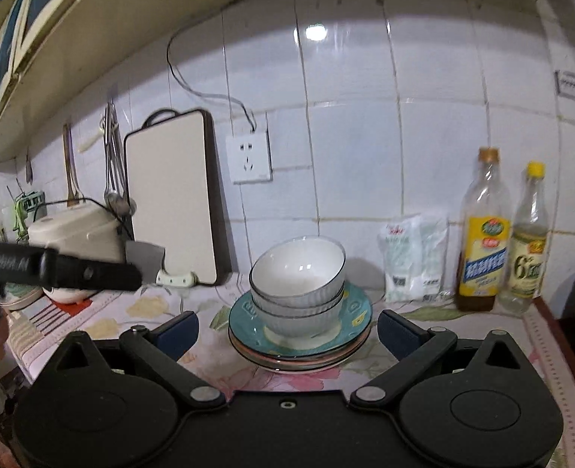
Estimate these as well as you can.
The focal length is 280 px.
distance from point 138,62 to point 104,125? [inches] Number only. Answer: 7.5
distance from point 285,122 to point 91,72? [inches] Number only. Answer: 23.6
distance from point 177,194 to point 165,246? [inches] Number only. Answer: 5.1
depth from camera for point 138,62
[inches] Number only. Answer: 20.8
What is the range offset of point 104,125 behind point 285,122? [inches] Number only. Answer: 4.8
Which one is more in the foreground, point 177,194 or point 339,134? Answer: point 339,134
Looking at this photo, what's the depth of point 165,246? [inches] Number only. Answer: 23.7
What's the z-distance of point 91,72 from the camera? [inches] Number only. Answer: 21.1
